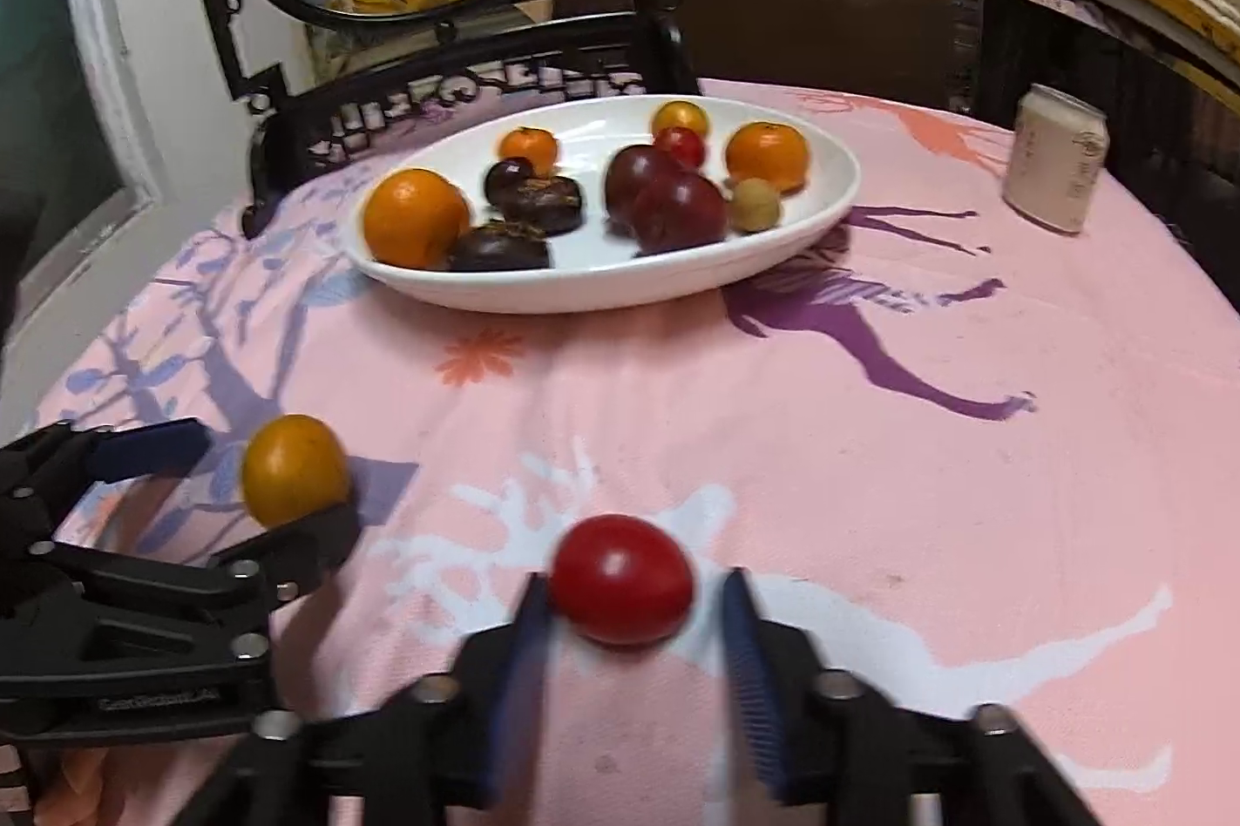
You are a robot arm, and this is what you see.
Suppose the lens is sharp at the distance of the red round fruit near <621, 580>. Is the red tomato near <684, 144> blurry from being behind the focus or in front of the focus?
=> Behind the focus.
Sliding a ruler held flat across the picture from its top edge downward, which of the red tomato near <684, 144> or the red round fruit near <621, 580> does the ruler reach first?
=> The red tomato.
